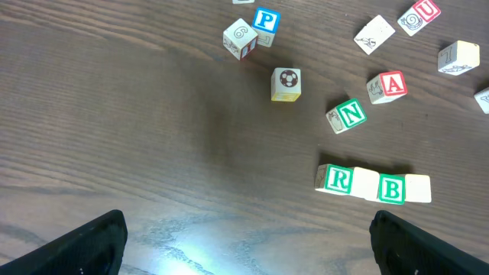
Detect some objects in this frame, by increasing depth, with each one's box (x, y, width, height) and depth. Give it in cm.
1. wooden alphabet block: [315, 164, 38, 32], 26.8 cm
2. wooden alphabet block: [350, 167, 30, 33], 27.0 cm
3. wooden alphabet block: [378, 174, 28, 31], 27.1 cm
4. wooden alphabet block: [398, 174, 34, 29], 27.3 cm
5. wooden alphabet block: [271, 68, 30, 34], 28.2 cm
6. wooden alphabet block: [325, 99, 42, 35], 28.3 cm
7. wooden alphabet block: [223, 18, 34, 42], 28.8 cm
8. wooden alphabet block: [367, 71, 41, 33], 29.3 cm
9. wooden alphabet block: [252, 7, 28, 40], 29.5 cm
10. wooden alphabet block: [354, 15, 41, 40], 30.7 cm
11. wooden alphabet block: [438, 40, 42, 36], 30.9 cm
12. wooden alphabet block: [397, 0, 44, 36], 31.7 cm

